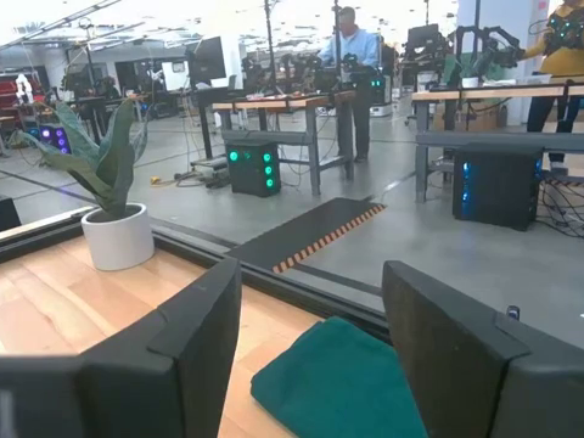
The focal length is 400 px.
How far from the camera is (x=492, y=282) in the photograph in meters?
2.090

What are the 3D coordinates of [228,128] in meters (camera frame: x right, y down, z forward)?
(-0.732, -1.036, 4.494)

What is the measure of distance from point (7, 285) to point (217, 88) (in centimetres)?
402.8

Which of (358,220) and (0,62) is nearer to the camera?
(358,220)

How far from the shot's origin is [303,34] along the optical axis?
4.470 meters

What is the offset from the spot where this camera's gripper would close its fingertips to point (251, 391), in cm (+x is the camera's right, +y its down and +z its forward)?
(-3.9, 12.2, 21.0)

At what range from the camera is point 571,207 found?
276.1cm

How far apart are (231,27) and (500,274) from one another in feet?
13.251

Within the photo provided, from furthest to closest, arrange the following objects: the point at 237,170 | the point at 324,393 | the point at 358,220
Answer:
the point at 237,170 > the point at 358,220 > the point at 324,393

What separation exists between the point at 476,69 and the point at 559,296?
163.2 centimetres

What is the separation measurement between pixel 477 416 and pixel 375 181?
398.4 centimetres

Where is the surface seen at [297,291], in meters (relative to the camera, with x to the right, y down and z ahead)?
(0.006, 0.080, 0.443)

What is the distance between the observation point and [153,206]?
394.0 centimetres

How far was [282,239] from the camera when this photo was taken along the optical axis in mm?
2856

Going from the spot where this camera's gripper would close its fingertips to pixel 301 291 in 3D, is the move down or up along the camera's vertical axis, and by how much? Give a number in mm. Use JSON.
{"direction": "down", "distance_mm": 62}

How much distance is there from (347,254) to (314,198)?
119.5 cm

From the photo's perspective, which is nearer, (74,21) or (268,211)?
(268,211)

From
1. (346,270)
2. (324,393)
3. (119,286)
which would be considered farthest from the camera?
(346,270)

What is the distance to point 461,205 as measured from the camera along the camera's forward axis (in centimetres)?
288.2

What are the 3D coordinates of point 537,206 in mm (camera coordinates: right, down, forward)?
(1689, -89, 2787)

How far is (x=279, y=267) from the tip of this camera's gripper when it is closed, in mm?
2360

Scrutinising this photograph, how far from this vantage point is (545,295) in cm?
194.2

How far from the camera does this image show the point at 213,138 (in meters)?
5.393

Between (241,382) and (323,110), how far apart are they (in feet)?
13.379

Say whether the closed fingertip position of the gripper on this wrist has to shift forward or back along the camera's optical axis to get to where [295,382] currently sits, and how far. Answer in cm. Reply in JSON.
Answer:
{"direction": "forward", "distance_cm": 20.7}

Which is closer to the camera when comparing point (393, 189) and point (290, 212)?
point (290, 212)

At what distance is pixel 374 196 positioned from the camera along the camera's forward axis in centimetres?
355.3
